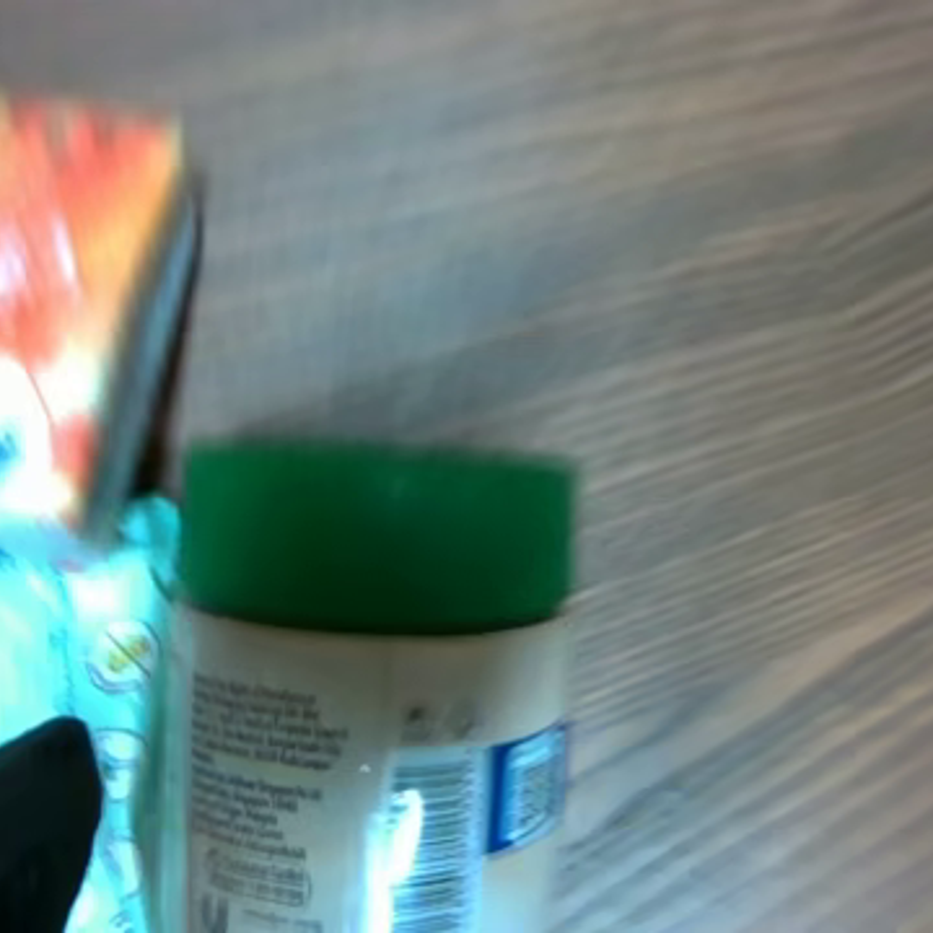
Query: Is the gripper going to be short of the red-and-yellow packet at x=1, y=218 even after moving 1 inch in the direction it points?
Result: Yes.
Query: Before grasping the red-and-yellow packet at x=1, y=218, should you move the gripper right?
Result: No.
